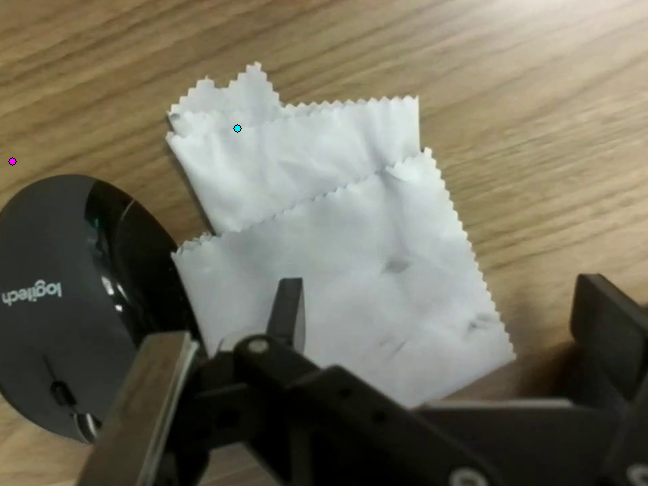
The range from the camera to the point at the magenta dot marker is 203 millimeters.
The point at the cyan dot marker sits 189 millimeters from the camera.
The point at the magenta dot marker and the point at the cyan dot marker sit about 92 millimeters from each other.
